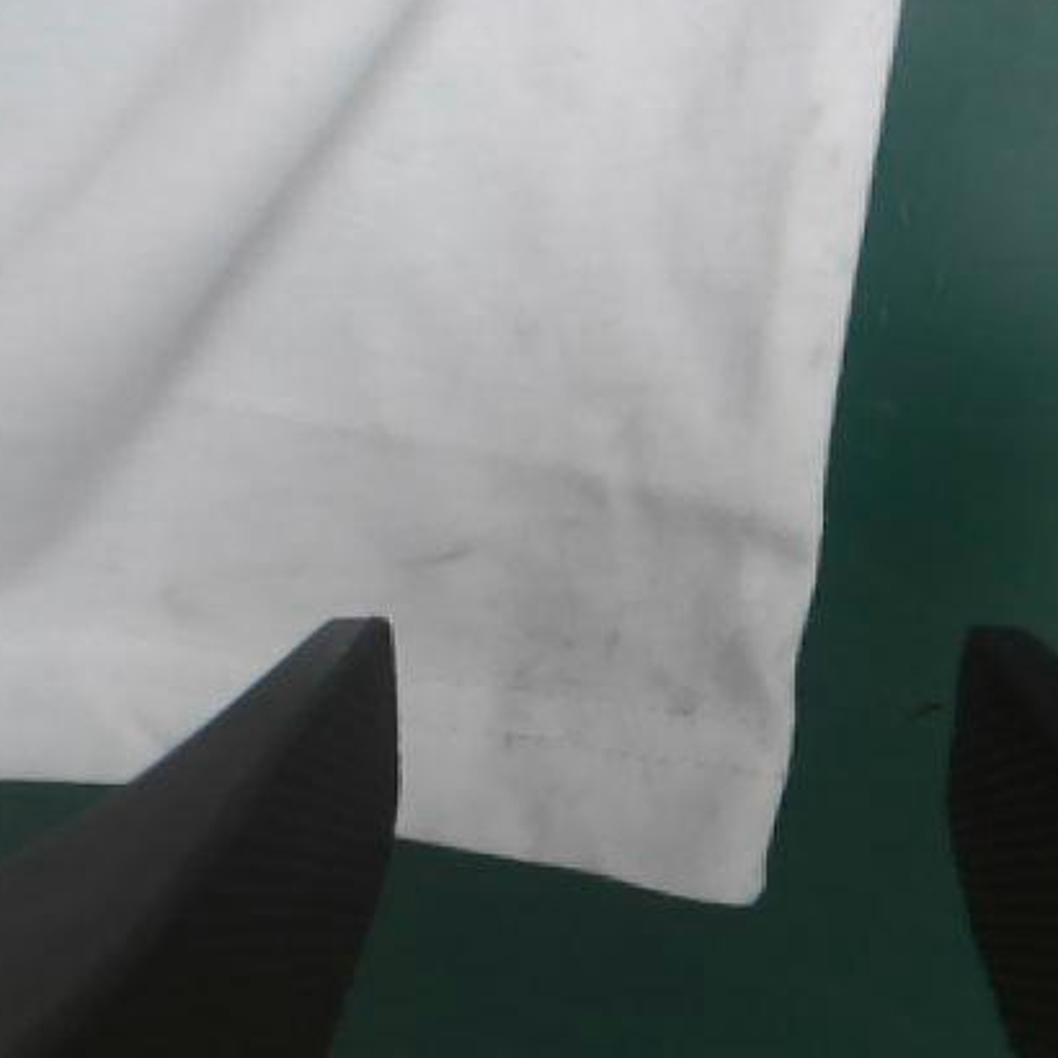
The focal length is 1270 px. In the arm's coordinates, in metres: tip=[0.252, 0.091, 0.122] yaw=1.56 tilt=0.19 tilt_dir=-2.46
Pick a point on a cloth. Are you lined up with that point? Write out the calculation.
Cloth: at (349, 205)
Going straight down, the gripper lands at: (710, 567)
Gap right in the picture ~ -0.045 m
Gap up in the picture ~ 0.044 m
Picture right, in the arm's axes = (cos(yaw), sin(yaw)) = (cos(1.56), sin(1.56)) = (0.011, 1.000)
Picture up, in the arm's axes = (-sin(yaw), cos(yaw)) = (-1.000, 0.011)
Move = gap right * picture right + gap up * picture up = -0.045 * (0.011, 1.000) + 0.044 * (-1.000, 0.011) = (-0.044, -0.045) m
Goal = tip + move = (0.252, 0.091) + (-0.044, -0.045) = (0.208, 0.046) m
Distance to move = sqrt((-0.044)**2 + (-0.045)**2) = 0.063 m
Lined up (within 0.02 m)? 0.063 >= 0.02, so no
